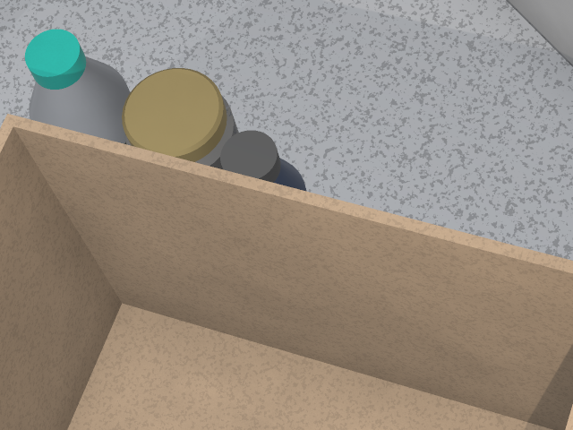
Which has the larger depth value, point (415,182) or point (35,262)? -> point (415,182)
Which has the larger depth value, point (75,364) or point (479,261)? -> point (75,364)
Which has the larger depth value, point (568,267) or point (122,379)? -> point (122,379)
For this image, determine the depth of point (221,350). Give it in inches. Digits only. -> 34.2
